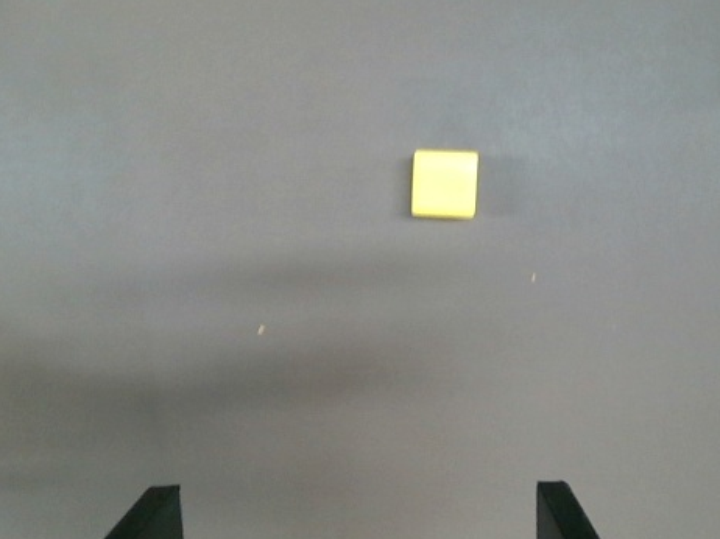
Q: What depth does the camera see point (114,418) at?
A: 58.8 centimeters.
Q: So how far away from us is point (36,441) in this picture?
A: 60.4 centimeters.
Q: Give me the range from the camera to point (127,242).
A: 56.2 centimeters.
